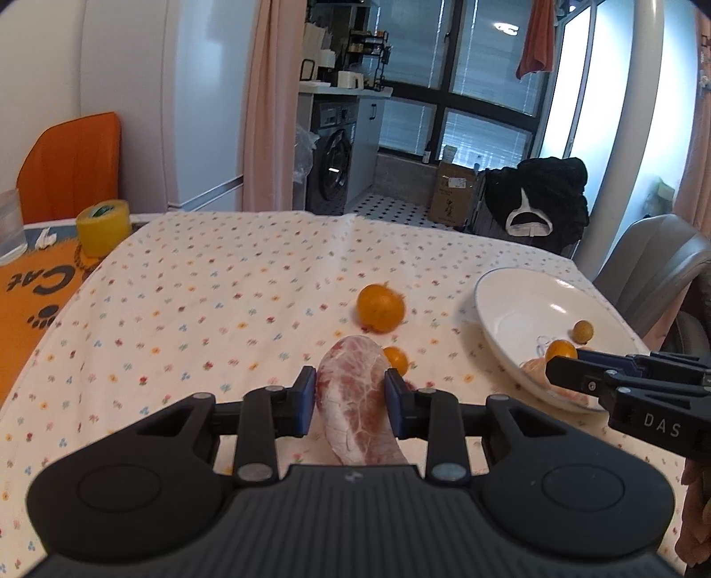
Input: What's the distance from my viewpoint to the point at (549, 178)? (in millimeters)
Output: 1012 mm
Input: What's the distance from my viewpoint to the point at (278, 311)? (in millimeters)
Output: 302 mm
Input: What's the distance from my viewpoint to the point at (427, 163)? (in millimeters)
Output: 2579 mm
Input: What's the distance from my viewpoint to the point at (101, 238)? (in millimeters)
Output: 331 mm
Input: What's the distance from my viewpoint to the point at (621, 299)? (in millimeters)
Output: 932 mm
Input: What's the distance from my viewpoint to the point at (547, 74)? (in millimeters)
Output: 1824 mm
